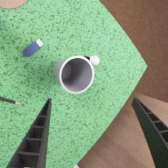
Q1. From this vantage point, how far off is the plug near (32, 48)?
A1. Roughly 27.3 centimetres.

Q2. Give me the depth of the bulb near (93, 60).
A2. Roughly 32.9 centimetres.

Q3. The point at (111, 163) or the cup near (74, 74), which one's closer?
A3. The cup near (74, 74).

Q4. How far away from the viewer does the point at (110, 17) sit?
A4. Roughly 35.8 centimetres.

